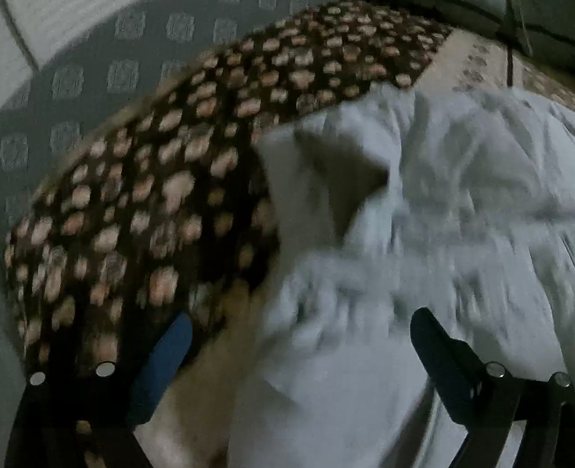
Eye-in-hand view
If you measured from the camera, would point (314,341) or point (229,387) be closer?
Answer:
point (314,341)
Is the camera more than 5 in away from point (137,278)?
Answer:
yep
Which is closer to where the photo was taken from, point (408,70) or point (153,295)?
Answer:
point (153,295)
How far is point (386,328) from where the picture was taken in inches?
Answer:
about 6.4 in
If you stretched a string from point (314,341) straight to point (386,328), how long would it be in inches?
Answer:
about 1.9 in
how far away is point (159,320) from the camera in this shot
Answer in inches.
Answer:
about 9.9 in
